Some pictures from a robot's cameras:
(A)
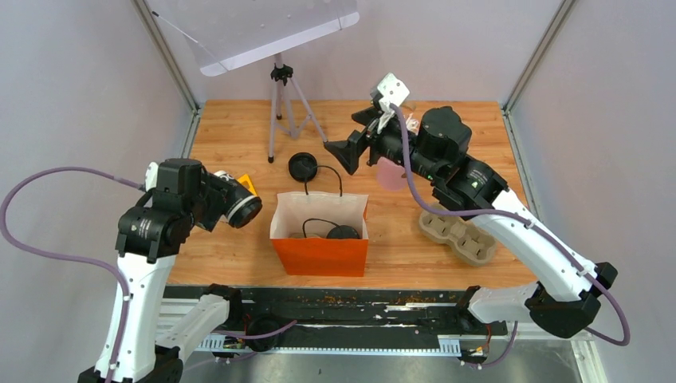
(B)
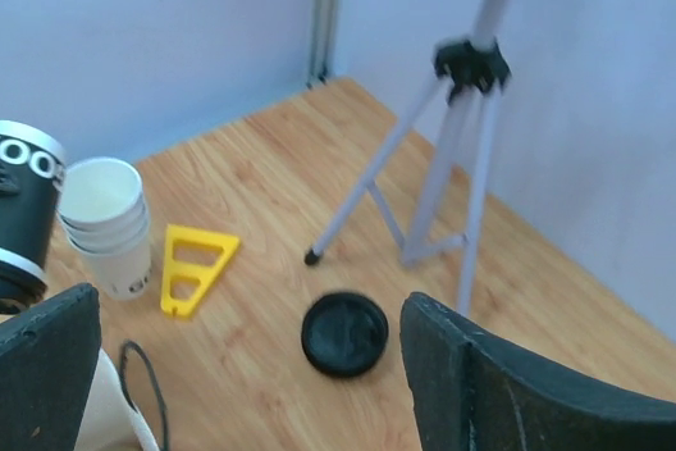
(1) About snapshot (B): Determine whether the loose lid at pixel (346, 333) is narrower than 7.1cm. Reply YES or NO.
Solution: NO.
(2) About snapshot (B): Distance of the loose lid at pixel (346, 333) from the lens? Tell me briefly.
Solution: I'd say 59.8cm.
